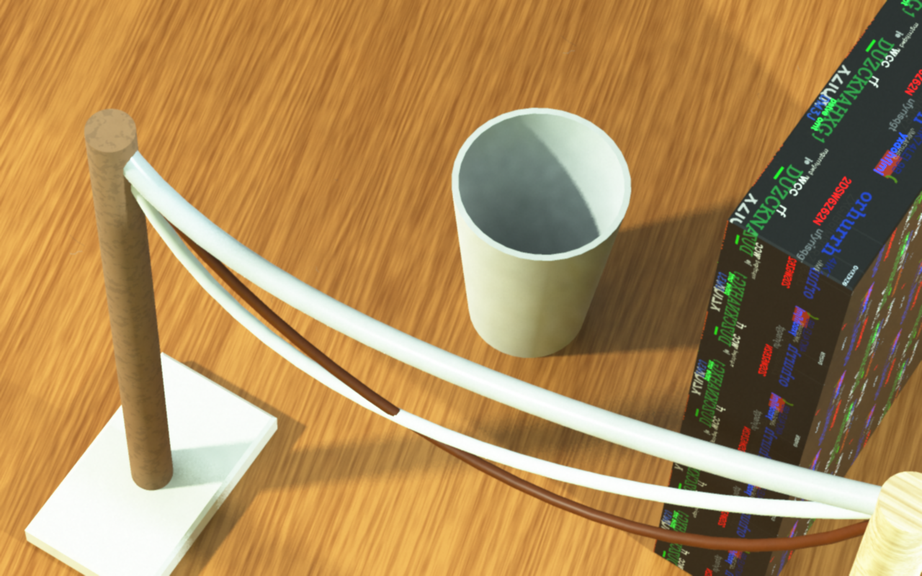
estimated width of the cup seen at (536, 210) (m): 0.08
